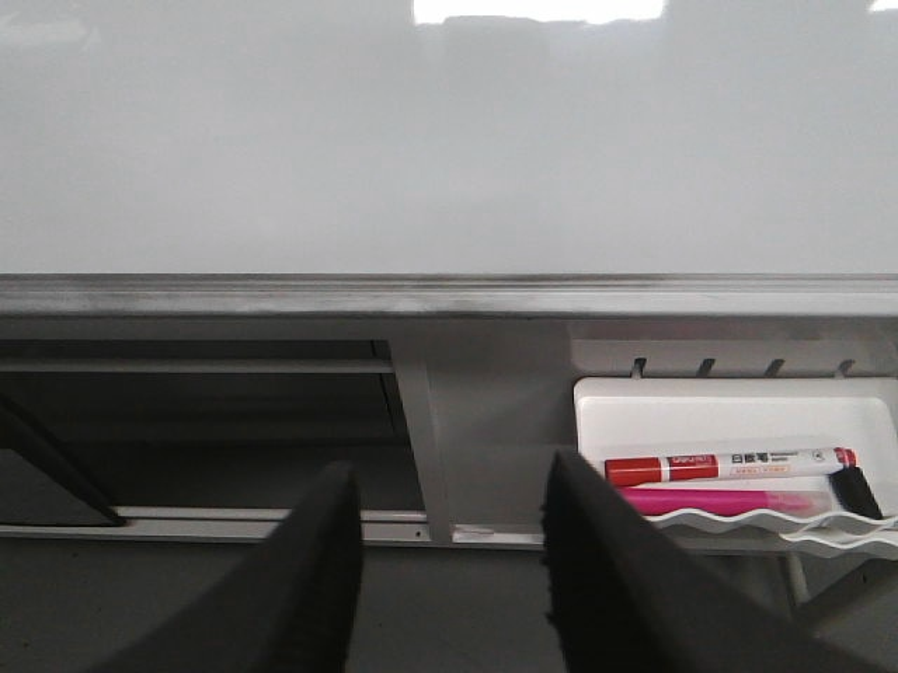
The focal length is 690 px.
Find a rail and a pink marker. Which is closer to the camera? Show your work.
Rail: at (449, 295), depth ≈ 30.8 cm
Pink marker: at (723, 497), depth ≈ 39.5 cm
Depths: 30.8 < 39.5
Closer to the camera: rail
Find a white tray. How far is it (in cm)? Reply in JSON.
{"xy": [730, 407], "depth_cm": 43.3}
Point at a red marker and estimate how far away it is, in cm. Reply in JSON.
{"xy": [730, 464], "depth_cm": 40.6}
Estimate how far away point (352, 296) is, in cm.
31.0
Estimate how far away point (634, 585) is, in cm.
7.5
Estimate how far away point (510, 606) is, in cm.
102.9
